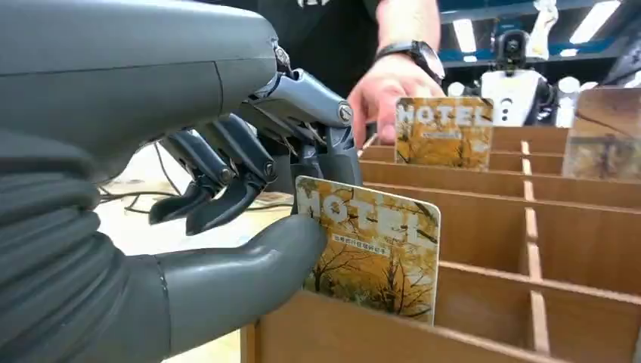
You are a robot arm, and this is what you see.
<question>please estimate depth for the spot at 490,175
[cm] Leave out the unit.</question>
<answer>17.0</answer>
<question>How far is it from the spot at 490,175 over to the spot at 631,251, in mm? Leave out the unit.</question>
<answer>62</answer>
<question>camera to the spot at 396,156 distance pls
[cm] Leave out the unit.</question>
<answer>20.3</answer>
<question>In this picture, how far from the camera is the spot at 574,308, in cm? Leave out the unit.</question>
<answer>10.1</answer>
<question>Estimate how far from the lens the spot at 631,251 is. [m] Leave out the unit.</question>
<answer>0.130</answer>
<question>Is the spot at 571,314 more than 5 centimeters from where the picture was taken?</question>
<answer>yep</answer>
